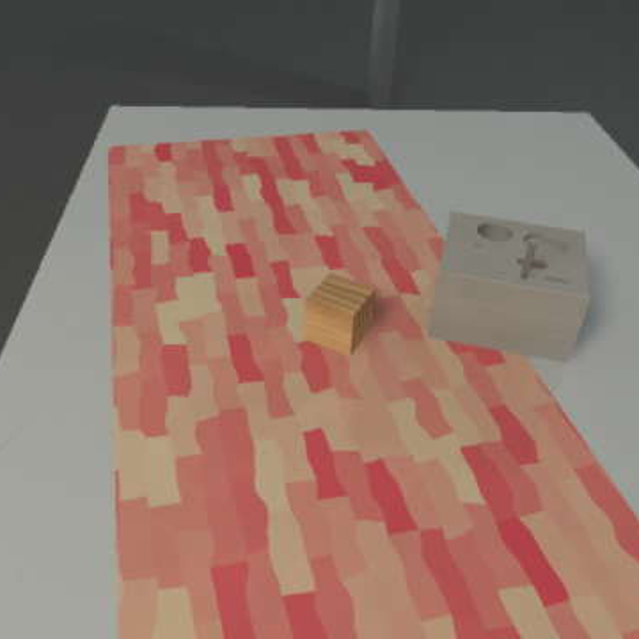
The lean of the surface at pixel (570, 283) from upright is 88°.
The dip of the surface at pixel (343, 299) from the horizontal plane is 0°.
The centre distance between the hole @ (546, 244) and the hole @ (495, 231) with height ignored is 4.2 cm.
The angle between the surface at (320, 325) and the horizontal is 90°.
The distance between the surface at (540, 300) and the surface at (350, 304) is 14.4 cm.
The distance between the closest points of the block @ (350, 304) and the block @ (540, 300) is 4.6 cm.
